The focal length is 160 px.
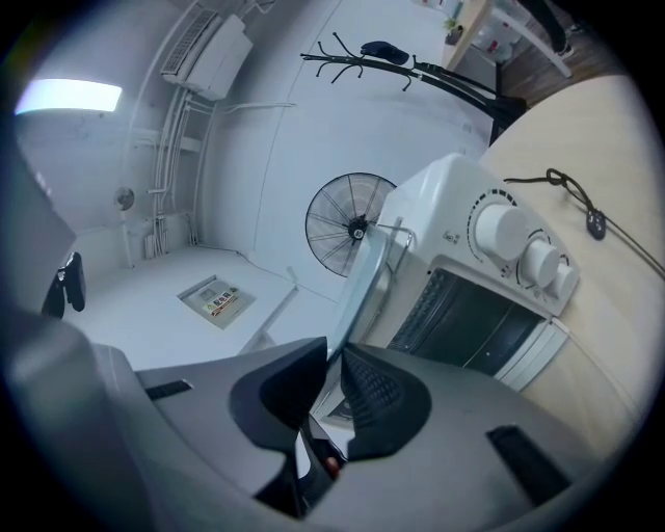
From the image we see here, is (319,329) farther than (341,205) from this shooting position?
Yes

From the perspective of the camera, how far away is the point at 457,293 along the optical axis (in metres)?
0.317

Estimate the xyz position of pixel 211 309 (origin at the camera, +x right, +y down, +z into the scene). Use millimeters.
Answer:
(-987, 383, 1058)

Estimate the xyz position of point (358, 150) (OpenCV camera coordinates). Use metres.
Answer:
(0.226, -0.979, 1.192)

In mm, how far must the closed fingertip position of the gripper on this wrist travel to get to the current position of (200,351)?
1121

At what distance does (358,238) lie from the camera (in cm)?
110.2

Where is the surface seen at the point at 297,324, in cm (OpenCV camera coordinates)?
(-30.2, 53.6, 126.9)

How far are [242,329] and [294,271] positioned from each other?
2.780 ft

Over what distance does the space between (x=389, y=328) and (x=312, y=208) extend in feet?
3.454

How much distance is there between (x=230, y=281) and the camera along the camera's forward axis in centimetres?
138.1

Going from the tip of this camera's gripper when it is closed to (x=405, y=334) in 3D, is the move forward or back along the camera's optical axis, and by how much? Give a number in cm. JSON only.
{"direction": "forward", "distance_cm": 29.6}

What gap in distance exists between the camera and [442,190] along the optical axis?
0.273 ft

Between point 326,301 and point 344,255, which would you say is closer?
point 344,255

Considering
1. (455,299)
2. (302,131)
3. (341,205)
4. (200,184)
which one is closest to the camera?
(455,299)

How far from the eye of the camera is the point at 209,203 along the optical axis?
5.274 feet

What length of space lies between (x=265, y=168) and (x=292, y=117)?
22.71 inches

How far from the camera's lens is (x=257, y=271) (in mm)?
1670

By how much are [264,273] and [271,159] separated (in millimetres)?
1218

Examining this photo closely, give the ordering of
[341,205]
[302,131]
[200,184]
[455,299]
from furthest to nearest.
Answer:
1. [200,184]
2. [302,131]
3. [341,205]
4. [455,299]

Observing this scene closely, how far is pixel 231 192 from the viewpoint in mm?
1536

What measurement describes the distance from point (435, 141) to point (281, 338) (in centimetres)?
210.8

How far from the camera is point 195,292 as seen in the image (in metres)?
1.139

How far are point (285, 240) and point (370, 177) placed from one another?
107.2cm

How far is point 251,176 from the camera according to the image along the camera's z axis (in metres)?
1.442

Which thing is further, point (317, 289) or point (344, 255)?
point (317, 289)

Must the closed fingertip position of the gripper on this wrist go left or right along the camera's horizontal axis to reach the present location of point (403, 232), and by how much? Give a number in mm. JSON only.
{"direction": "right", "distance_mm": 69}

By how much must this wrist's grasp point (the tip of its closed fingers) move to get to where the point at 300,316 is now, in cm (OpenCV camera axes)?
(-28.6, 44.1, 125.6)
